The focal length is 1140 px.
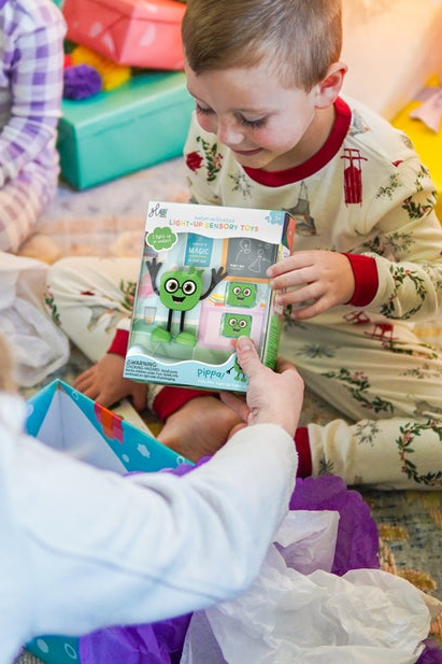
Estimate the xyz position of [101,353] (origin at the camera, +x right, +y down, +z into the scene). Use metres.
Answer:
(-0.16, 0.03, 1.56)

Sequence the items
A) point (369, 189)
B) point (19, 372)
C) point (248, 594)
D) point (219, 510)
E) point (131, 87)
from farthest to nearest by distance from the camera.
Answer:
point (131, 87)
point (19, 372)
point (369, 189)
point (248, 594)
point (219, 510)

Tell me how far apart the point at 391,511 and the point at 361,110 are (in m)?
0.48

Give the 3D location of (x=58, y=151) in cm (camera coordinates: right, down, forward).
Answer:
(-28, -31, 194)

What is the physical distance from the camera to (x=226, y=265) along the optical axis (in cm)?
121

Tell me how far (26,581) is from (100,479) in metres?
0.08

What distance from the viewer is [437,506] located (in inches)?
54.9

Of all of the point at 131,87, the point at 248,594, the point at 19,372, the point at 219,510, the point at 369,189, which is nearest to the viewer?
the point at 219,510

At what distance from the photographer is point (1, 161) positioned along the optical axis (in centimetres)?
175

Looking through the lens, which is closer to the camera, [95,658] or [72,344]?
[95,658]

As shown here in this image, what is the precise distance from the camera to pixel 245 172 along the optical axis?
1.38 metres

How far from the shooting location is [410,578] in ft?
4.26

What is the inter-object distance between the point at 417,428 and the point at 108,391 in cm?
39

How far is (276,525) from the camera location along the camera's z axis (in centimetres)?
92

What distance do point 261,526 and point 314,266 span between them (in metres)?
0.41

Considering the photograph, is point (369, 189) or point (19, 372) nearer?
point (369, 189)

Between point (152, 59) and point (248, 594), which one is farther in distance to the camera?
point (152, 59)

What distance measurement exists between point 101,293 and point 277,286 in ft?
1.43

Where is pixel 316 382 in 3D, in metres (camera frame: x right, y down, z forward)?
(0.13, 0.07, 1.50)

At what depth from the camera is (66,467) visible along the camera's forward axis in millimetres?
761

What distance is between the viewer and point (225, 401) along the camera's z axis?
1.31 m

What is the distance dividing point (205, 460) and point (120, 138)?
903 mm

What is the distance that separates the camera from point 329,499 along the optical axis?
1.21 m
